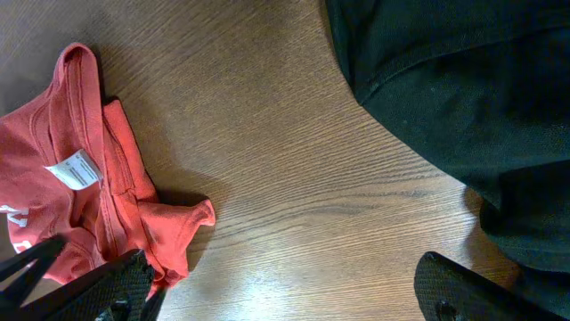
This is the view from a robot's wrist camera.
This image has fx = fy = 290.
Q1. Say whether the white label at x=76, y=170 is less than 40 centimeters from the pincer tips.
A. No
B. Yes
A1. B.

Q2. How far are the gripper fingertips from the cloth at x=111, y=218?
A. 36.1 centimeters
B. 24.1 centimeters
A2. B.

Q3. How much approach distance remains between the fingertips and the black garment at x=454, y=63?
A. 3.9 centimeters
B. 6.0 centimeters
C. 9.2 centimeters
A3. C.

Q4. Which direction along the image's vertical axis must the gripper shift to point at the black garment?
A. up
B. down
A4. A.

Q5. How far must the arm move sideways so the gripper is aligned with the black garment?
A. right by 9.3 centimeters
B. left by 9.3 centimeters
A5. A.

